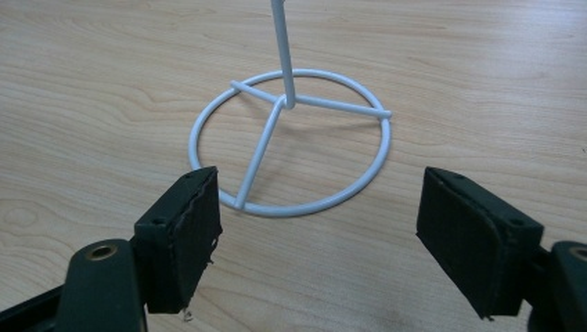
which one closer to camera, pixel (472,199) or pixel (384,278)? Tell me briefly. Looks like pixel (472,199).
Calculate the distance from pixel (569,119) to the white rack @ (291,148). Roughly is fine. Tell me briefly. ~18cm
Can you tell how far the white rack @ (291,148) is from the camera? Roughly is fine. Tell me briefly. Estimated at 20cm.
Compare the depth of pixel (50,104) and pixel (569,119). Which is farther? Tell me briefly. Pixel (50,104) sits farther back.
